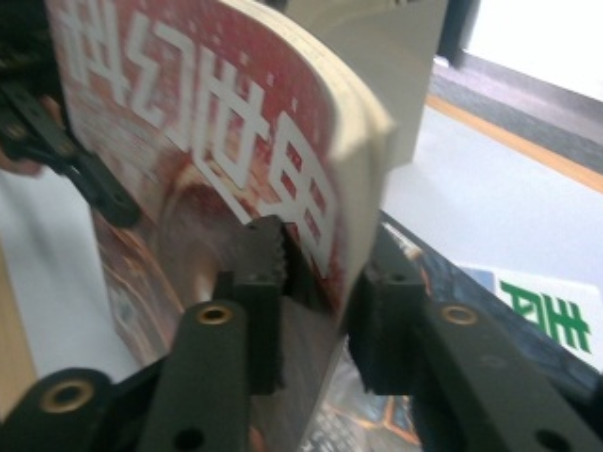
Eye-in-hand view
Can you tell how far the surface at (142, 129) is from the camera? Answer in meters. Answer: Around 0.17 m.
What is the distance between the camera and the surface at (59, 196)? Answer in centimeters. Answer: Around 43 cm.
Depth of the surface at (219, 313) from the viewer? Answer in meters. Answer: Around 0.07 m.
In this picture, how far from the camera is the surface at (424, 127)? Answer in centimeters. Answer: Around 50 cm.
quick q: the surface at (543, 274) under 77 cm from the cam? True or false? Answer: True.
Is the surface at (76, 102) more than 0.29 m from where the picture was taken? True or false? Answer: False.
